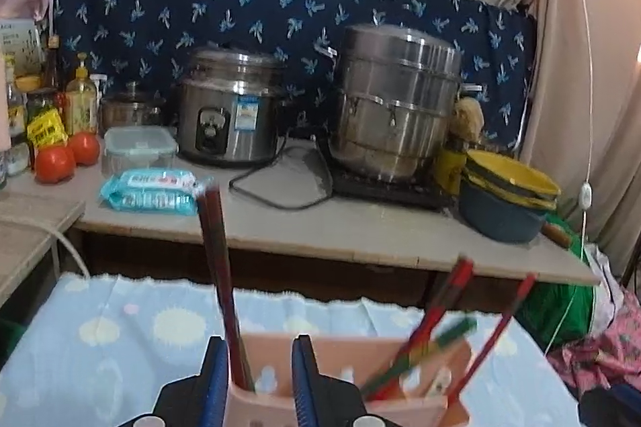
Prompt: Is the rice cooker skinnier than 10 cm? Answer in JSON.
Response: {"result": false}

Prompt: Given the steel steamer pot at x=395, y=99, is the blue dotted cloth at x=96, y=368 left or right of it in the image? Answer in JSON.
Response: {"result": "left"}

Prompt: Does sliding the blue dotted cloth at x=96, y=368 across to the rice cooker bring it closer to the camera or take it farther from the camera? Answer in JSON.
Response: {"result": "farther"}

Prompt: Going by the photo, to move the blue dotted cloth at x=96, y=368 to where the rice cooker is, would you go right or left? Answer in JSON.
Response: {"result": "right"}

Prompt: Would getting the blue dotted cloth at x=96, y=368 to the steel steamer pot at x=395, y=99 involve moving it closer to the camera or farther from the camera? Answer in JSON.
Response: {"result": "farther"}

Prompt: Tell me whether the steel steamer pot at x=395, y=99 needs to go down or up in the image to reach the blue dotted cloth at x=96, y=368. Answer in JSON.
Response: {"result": "down"}

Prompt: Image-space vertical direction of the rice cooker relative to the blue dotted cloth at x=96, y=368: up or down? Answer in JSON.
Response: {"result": "up"}

